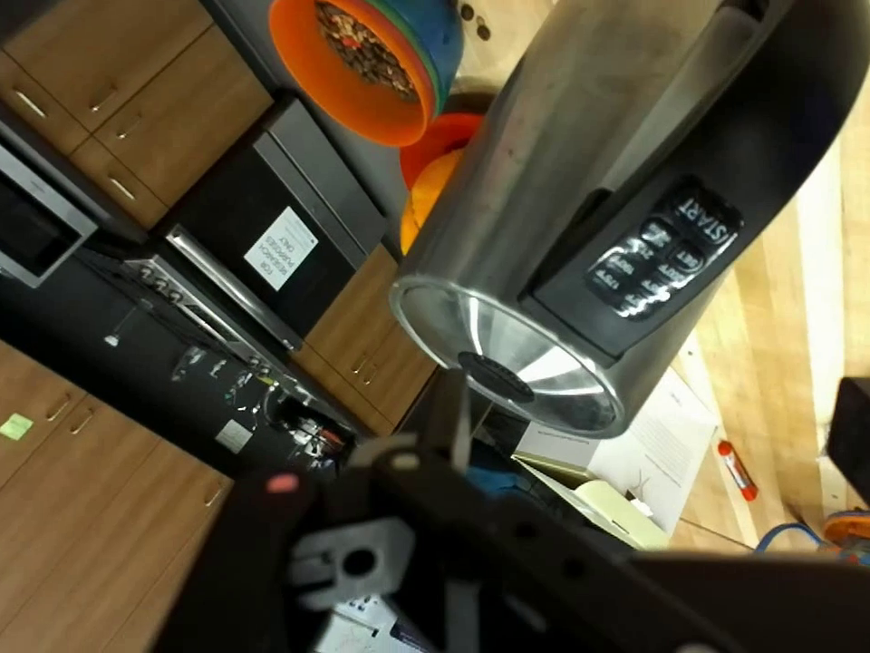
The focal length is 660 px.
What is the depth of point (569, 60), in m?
0.291
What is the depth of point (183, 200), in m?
2.784
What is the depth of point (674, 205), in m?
0.201
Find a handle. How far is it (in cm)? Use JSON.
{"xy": [17, 92], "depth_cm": 222.0}
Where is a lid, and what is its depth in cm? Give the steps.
Pixel: (541, 379)
Endpoints: (398, 283), (610, 425)
Size in pixels = √((610 − 398)² + (425 − 283)²) = 255 px
Actual size ≈ 10.7 cm
Distance from the camera = focal length × actual size ÷ size in pixels = 660 × 10.7 ÷ 255 = 27.7 cm
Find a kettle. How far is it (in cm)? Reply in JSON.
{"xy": [545, 288], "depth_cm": 23.2}
